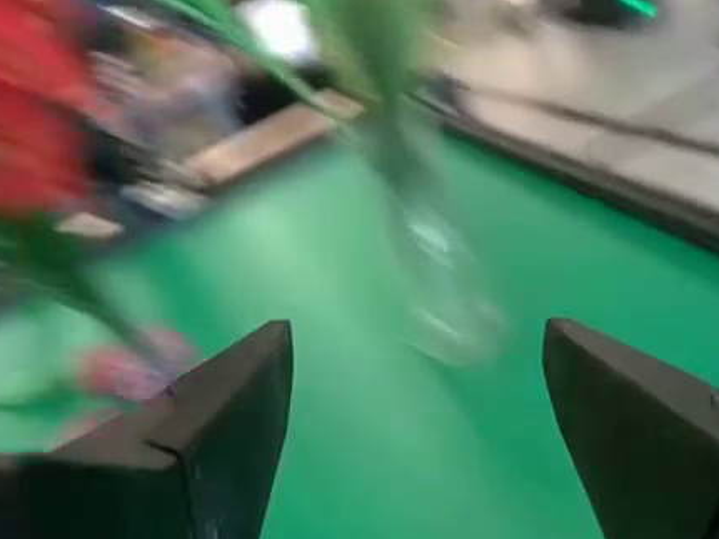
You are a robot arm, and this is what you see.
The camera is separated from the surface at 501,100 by 107.0 in.
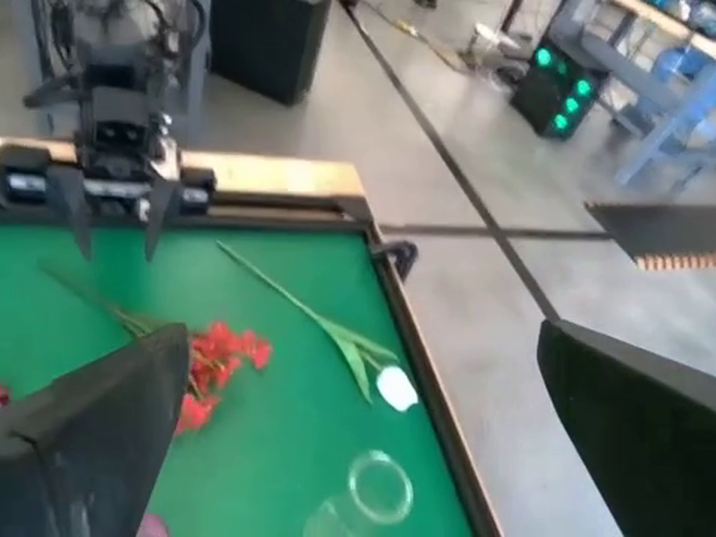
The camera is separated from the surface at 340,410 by 21.2 in.
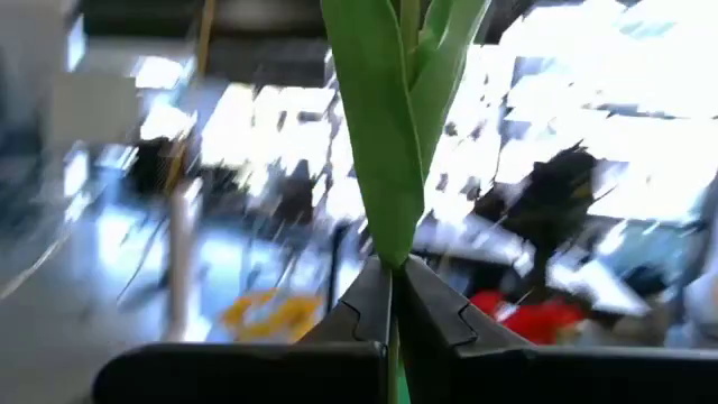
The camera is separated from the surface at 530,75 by 120.0 in.
